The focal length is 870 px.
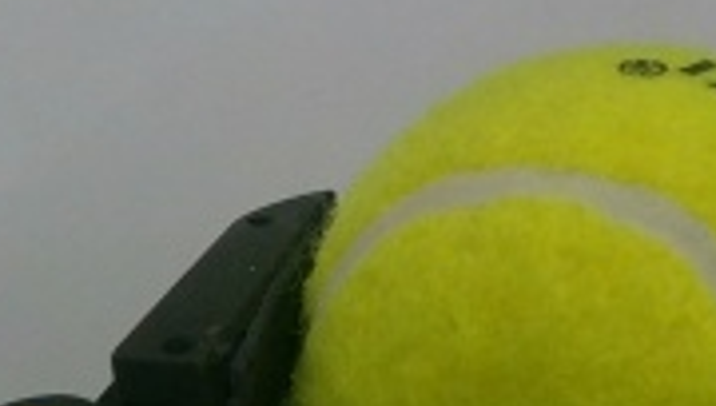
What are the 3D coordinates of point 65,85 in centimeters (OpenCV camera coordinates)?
(-6.8, -2.8, 22.6)

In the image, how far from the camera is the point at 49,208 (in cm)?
21.2

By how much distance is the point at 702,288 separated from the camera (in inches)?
2.00

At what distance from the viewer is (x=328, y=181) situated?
220 mm

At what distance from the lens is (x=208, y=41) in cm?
23.5

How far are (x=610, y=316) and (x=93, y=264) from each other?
17.1cm

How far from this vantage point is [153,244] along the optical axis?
8.26 inches

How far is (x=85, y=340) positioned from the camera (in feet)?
0.654

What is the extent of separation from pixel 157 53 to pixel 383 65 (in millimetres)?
56

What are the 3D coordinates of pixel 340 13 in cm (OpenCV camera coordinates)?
(-0.4, -5.1, 24.2)

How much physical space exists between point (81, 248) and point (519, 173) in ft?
0.548

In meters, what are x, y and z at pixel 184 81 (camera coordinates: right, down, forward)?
(-0.041, -0.030, 0.229)

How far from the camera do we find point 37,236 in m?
0.209

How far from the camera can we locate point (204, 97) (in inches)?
8.97

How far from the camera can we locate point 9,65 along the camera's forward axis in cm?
22.7

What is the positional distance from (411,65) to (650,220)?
18.8 cm
